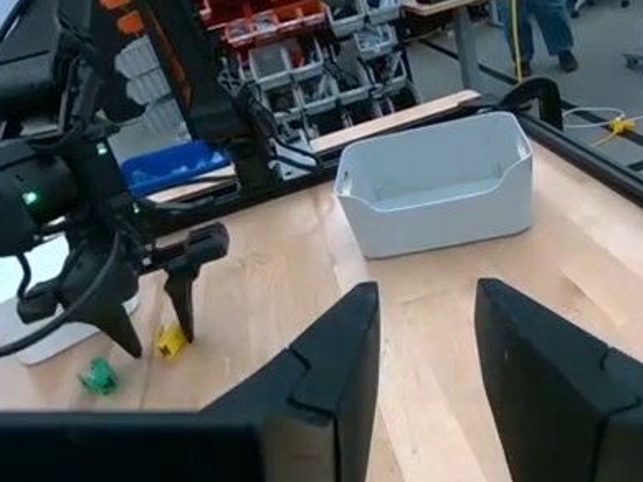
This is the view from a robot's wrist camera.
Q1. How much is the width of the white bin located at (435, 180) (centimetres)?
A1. 18.1 centimetres

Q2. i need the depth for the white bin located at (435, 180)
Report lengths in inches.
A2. The depth is 25.1 inches.

